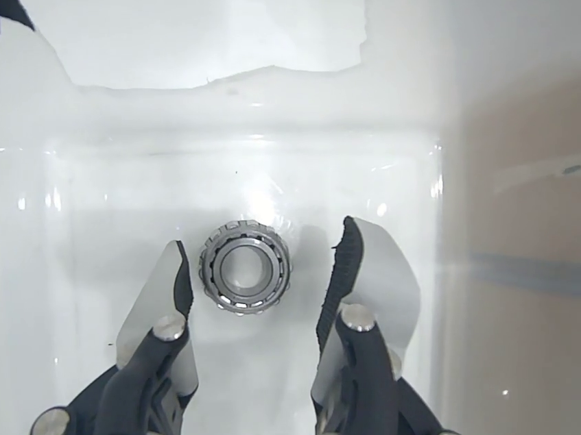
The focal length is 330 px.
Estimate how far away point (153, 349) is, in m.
0.08
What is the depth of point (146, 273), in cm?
13.9
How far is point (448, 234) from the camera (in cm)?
14.1
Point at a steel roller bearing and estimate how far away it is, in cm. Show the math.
Pixel: (244, 258)
Edge pixels: (244, 220), (244, 314)
Span in pixels = 314 - 220 = 94 px
True span ≈ 3.7 cm
Distance from the camera = focal length * true span / span in pixels = 330 * 3.7 / 94 = 13.0 cm
